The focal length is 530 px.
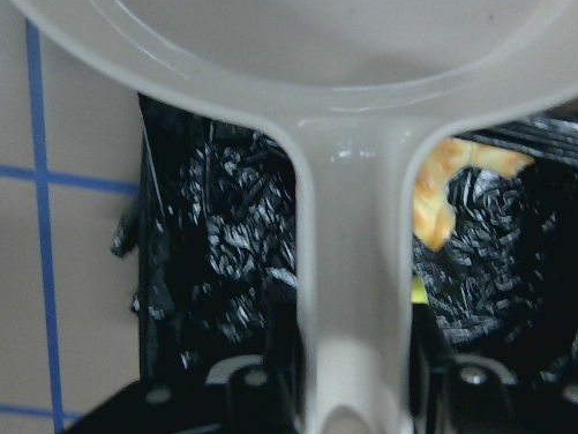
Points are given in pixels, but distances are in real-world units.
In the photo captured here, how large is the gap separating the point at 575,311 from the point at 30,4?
0.37 m

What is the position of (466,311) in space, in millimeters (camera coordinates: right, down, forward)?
(130, 69, 385)

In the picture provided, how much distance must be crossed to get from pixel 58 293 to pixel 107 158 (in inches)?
4.95

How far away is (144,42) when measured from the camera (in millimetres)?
174

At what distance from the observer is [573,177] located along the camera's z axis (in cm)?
33.8

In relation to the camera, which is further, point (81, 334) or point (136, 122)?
point (81, 334)

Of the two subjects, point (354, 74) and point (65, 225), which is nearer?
point (354, 74)

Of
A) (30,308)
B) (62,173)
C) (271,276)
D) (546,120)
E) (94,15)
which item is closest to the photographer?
(94,15)

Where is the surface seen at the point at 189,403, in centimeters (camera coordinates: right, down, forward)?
(-1.9, 3.6, 10.4)

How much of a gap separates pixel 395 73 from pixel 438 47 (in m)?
0.02

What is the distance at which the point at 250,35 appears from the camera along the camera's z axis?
0.585ft

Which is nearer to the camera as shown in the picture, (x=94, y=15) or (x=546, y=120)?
(x=94, y=15)

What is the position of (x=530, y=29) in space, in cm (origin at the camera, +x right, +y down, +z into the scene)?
(7.9, -6.2, 17.4)

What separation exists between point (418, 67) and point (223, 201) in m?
0.21

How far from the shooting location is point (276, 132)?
14.2cm

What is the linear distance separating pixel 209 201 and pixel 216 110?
0.721ft

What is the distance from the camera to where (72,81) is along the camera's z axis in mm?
389

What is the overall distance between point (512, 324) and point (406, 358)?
0.938 ft

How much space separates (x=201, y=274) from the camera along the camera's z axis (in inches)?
14.80

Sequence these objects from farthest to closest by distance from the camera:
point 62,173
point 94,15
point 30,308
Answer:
point 30,308
point 62,173
point 94,15

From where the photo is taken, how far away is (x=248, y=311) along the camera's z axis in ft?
1.26

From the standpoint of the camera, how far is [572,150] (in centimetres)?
32.6

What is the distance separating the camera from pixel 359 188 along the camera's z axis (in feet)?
0.47
